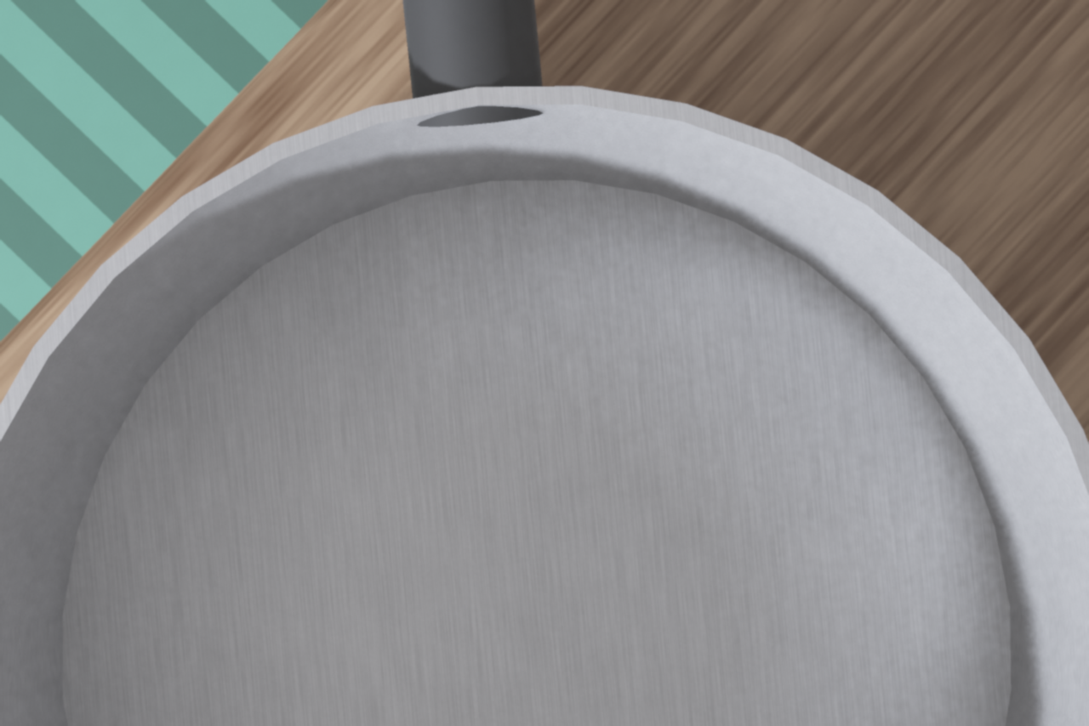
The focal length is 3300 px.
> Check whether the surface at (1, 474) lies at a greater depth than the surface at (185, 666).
No
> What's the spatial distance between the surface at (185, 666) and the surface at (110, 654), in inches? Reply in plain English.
My estimate is 0.6 inches.
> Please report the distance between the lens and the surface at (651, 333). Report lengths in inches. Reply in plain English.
I'd say 25.8 inches.
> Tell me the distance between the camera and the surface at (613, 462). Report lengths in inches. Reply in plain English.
Around 25.7 inches.
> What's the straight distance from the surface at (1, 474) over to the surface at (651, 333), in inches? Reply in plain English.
Around 6.0 inches, point to point.
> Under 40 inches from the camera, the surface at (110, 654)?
Yes
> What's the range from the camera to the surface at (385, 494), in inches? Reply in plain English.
Roughly 25.7 inches from the viewpoint.
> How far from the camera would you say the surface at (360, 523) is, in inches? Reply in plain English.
Around 25.7 inches.
